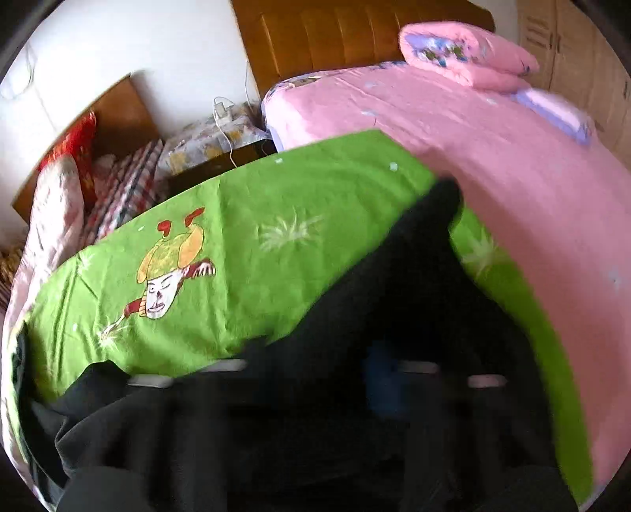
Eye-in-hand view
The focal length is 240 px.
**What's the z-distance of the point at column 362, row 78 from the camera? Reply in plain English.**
Estimated at 79.9 cm.

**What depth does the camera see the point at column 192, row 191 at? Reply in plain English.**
The depth is 32.3 cm.

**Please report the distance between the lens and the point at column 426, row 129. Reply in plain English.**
I'd say 49.9 cm.

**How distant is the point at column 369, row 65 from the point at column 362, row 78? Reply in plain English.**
Roughly 35.3 cm.

